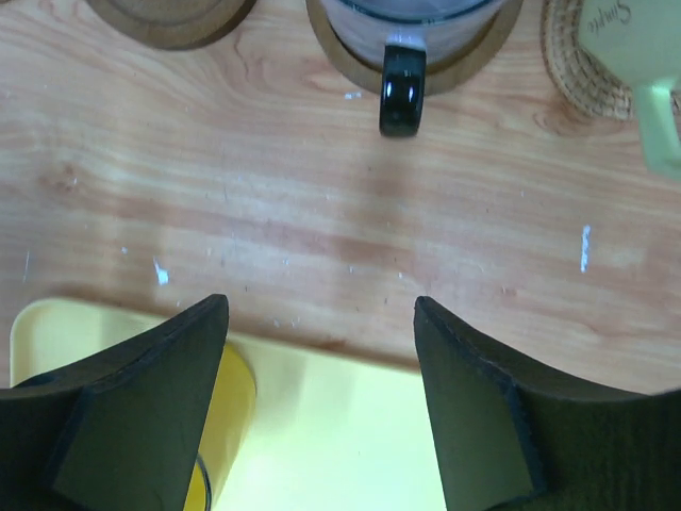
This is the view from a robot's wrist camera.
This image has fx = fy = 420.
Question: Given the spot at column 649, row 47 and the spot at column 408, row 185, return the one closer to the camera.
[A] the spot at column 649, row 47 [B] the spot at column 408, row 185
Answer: A

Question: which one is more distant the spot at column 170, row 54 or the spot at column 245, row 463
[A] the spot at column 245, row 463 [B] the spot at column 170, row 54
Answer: A

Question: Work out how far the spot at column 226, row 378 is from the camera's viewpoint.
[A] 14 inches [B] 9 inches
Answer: B

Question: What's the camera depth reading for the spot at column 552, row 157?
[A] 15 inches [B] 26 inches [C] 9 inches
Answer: C

